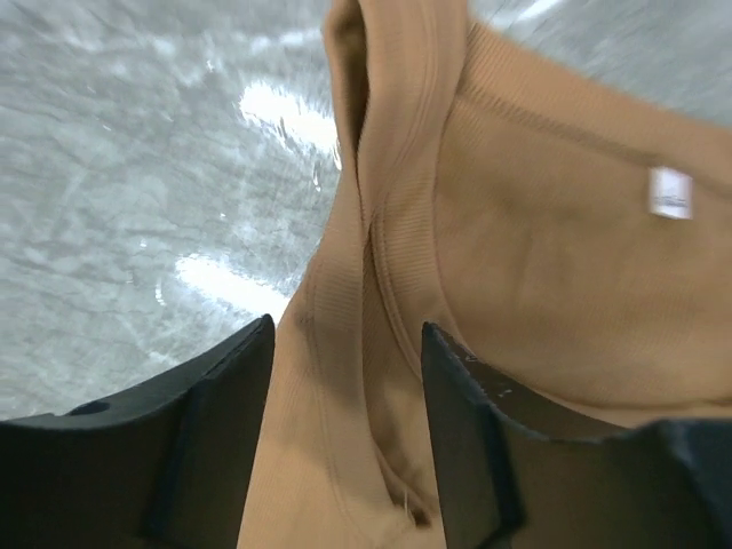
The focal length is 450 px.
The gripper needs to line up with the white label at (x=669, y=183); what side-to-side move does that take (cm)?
10.7 centimeters to the right
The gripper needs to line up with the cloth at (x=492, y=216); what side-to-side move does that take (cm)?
5.1 centimeters to the right
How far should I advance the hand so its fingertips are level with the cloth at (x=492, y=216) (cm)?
3.8 centimeters
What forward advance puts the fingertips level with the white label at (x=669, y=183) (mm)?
38 millimeters
